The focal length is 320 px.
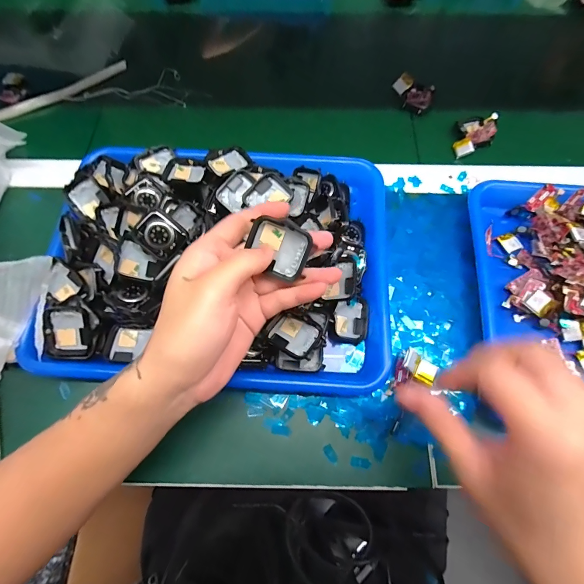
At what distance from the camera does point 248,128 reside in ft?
1.506

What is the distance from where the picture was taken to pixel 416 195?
14.73 inches

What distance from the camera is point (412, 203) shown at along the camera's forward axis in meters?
0.371

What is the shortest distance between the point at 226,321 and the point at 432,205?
29.2 cm

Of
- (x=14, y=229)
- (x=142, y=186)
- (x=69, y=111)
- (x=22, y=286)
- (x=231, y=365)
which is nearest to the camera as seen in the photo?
(x=231, y=365)

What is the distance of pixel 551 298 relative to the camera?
29.7 centimetres

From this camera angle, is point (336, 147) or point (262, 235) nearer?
point (262, 235)

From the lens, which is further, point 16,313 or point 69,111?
point 69,111

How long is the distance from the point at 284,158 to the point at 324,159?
0.043m

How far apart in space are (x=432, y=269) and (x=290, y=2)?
0.560 m

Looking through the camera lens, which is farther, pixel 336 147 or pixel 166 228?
pixel 336 147

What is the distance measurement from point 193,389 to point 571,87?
4.229ft

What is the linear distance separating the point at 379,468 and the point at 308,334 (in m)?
0.131

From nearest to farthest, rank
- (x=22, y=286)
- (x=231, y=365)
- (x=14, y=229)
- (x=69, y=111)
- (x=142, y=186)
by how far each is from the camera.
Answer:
(x=231, y=365) → (x=22, y=286) → (x=142, y=186) → (x=14, y=229) → (x=69, y=111)

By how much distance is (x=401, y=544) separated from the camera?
39.4 cm

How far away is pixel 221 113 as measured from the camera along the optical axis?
44.7 cm

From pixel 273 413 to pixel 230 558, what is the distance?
0.614 feet

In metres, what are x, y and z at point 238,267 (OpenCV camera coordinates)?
(-0.033, -0.015, 0.196)

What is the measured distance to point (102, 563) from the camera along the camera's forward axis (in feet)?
2.205

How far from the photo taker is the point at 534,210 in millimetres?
343

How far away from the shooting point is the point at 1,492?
207mm

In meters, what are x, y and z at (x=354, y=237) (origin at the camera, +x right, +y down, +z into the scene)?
(0.064, -0.056, 0.333)

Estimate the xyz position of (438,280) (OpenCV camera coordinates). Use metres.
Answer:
(0.154, -0.012, 0.338)
